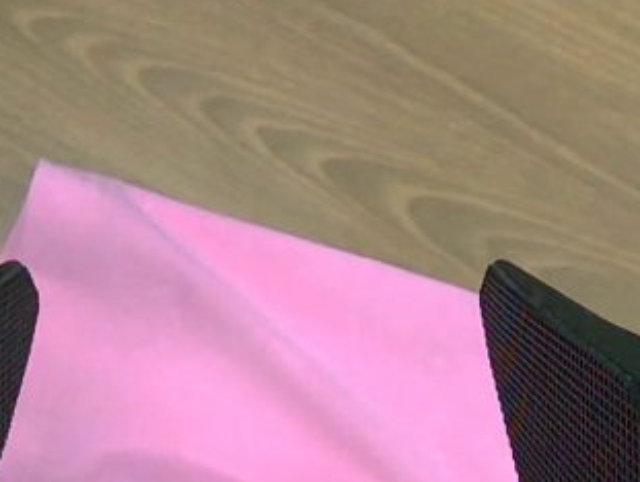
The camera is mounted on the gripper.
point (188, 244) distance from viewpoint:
0.287m
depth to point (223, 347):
0.281m
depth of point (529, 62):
0.332m
